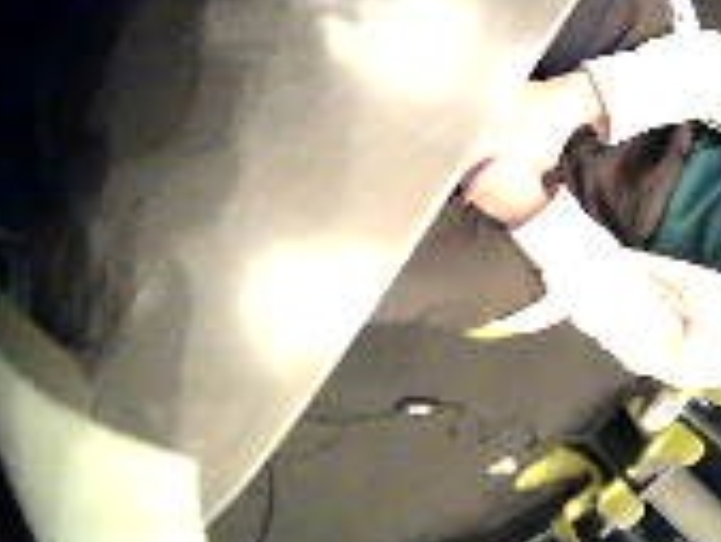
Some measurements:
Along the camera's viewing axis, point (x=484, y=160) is 31.2cm out.
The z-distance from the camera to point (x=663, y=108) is 20.0cm.
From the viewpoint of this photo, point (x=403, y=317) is 39.4cm away.
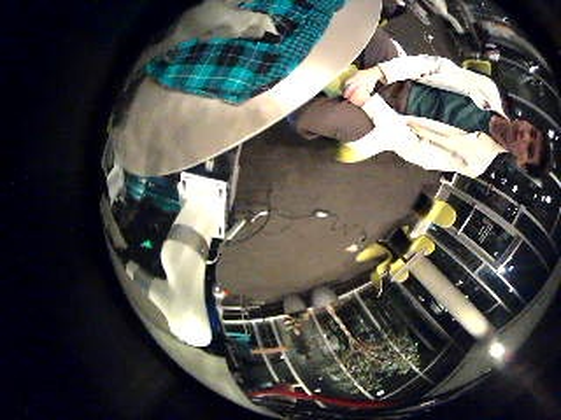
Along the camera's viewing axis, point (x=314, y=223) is 141.9cm out.
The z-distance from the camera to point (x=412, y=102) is 45.7cm.
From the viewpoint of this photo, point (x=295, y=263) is 161.5cm away.
